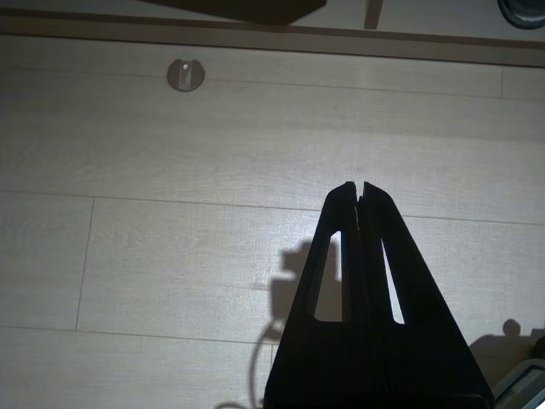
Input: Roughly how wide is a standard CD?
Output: A standard CD is 12 centimetres across.
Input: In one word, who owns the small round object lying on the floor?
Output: Unknown
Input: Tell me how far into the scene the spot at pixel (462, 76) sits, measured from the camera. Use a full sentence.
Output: From the viewpoint of this photo, the spot at pixel (462, 76) is 0.639 m away.
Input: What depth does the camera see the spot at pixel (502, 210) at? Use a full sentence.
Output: Relative to the camera, the spot at pixel (502, 210) sits at a depth of 0.600 m.
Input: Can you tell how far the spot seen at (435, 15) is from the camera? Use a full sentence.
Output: The range from the camera to the spot seen at (435, 15) is 0.581 m.
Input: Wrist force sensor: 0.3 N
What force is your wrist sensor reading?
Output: 0.3 N
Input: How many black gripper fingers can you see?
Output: There are two black gripper fingers.
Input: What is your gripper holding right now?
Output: Nothing at all
